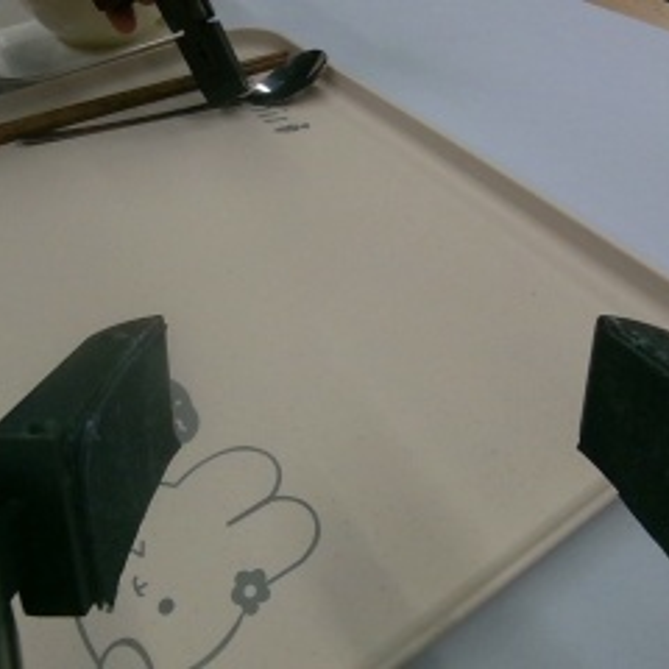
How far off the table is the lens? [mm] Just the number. 175
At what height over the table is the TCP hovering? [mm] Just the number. 87
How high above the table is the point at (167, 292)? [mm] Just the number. 0
